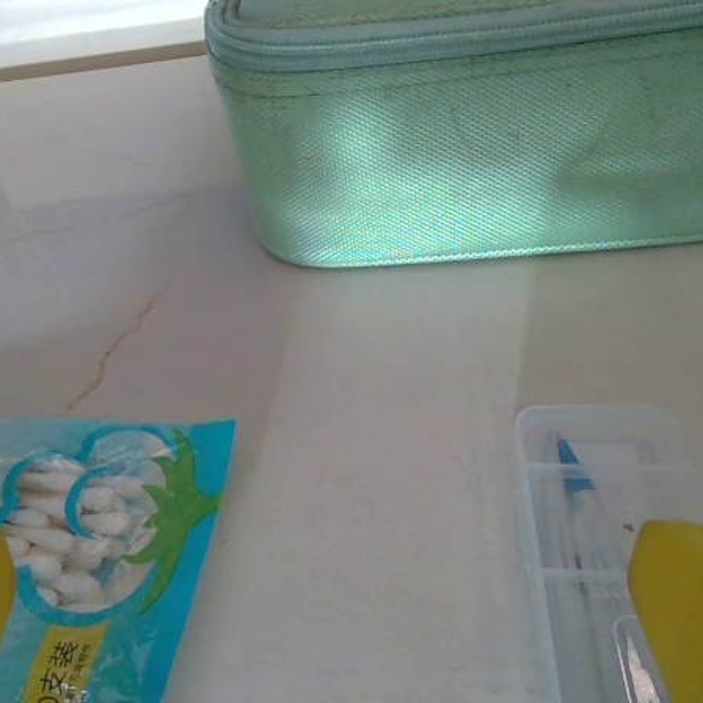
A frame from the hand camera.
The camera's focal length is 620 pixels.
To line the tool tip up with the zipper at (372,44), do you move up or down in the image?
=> up
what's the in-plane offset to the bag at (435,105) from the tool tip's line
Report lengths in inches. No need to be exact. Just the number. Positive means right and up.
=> [+1, +2]
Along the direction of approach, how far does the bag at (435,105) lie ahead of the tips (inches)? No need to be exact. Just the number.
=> 5
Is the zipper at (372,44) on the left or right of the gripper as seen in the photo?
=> right
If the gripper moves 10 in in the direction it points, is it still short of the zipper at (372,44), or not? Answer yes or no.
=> no
